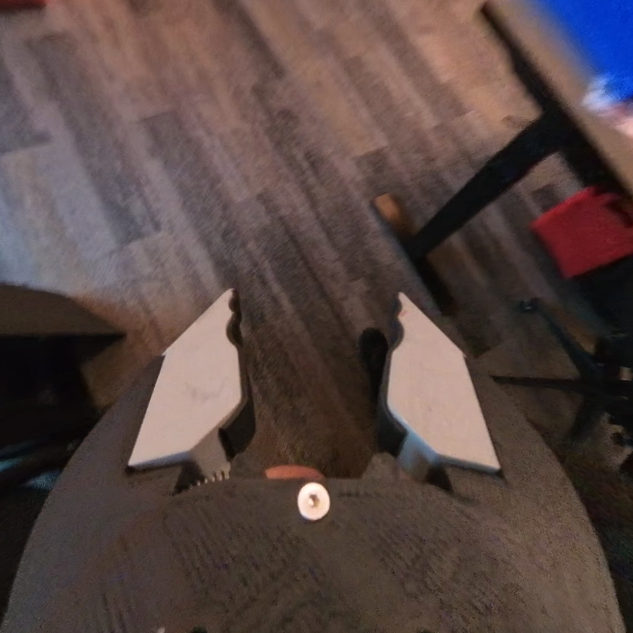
Q: depth from camera for the spot at pixel [331, 118]
A: 121.2 cm
Q: Find the depth of the spot at pixel [584, 336].
A: 114.8 cm
Q: Which sits in front relative to the camera, the spot at pixel [587, 472] or the spot at pixel [354, 310]?
A: the spot at pixel [587, 472]
Q: For this image, determine the depth of the spot at pixel [615, 590].
A: 22.6 cm
Q: what's the real distance the spot at pixel [584, 336] to the spot at pixel [615, 590]
A: 129.9 cm
Q: So how far away from us is the spot at pixel [253, 55] in this picture?
A: 122.4 cm
Q: The spot at pixel [253, 55] to the spot at pixel [354, 310], how far?
A: 127.4 cm
